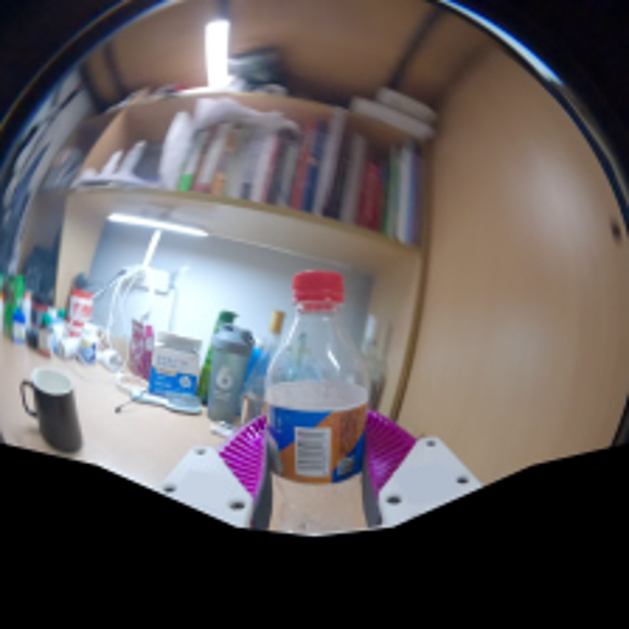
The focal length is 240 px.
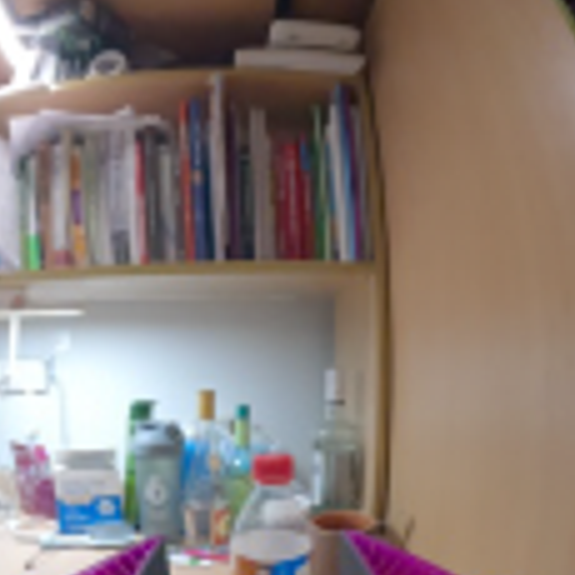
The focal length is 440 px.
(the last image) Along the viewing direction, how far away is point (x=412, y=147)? approximately 0.60m
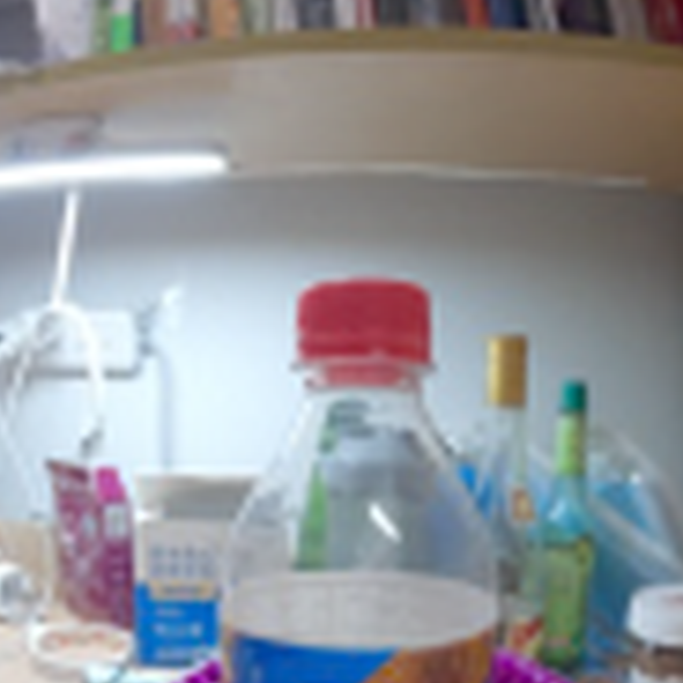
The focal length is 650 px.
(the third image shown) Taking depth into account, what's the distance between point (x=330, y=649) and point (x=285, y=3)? approximately 0.49m
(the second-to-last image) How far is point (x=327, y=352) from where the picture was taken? approximately 1.05m
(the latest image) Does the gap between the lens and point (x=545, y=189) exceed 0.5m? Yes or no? yes
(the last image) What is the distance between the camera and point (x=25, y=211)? approximately 0.80m
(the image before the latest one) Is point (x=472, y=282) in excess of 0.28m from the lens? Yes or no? yes
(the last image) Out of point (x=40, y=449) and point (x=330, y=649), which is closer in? point (x=330, y=649)
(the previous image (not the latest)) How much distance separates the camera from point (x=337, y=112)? approximately 0.74m
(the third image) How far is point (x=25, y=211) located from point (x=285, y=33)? approximately 0.55m
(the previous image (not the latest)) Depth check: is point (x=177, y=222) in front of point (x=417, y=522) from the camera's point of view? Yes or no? no
